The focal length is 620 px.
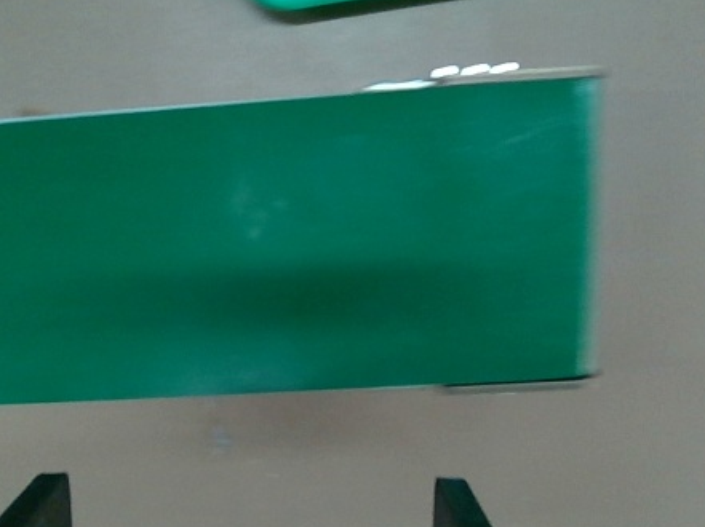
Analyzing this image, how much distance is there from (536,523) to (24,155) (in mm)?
385

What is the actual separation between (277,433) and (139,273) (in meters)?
0.154

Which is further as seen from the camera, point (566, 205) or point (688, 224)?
point (688, 224)

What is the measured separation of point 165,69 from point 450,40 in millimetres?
166

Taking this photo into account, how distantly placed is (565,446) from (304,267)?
223 millimetres

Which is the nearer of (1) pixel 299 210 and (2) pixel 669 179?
(1) pixel 299 210

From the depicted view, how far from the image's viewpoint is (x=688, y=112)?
376mm

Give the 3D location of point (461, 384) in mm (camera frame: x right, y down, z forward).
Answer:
(55, 62, 324)

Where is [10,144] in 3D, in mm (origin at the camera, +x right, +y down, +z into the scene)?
(-169, -59, 292)

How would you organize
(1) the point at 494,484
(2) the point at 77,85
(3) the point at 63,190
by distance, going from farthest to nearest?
(1) the point at 494,484 → (2) the point at 77,85 → (3) the point at 63,190

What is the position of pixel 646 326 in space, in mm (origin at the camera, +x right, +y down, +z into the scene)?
(181, 39, 399)

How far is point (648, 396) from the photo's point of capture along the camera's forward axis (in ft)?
1.336

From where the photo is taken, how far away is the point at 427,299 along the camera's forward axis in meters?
0.316

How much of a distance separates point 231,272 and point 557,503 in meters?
0.273

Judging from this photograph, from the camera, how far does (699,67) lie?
1.218ft

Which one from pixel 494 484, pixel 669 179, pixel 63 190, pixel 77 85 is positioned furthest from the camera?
pixel 494 484

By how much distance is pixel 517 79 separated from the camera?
0.299 meters

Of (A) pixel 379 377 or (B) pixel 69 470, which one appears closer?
(A) pixel 379 377

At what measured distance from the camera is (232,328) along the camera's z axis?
31.3cm

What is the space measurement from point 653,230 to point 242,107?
0.843 ft

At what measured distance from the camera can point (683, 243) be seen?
390 millimetres

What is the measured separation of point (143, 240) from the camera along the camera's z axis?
0.995 feet

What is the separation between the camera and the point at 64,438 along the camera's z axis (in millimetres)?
395
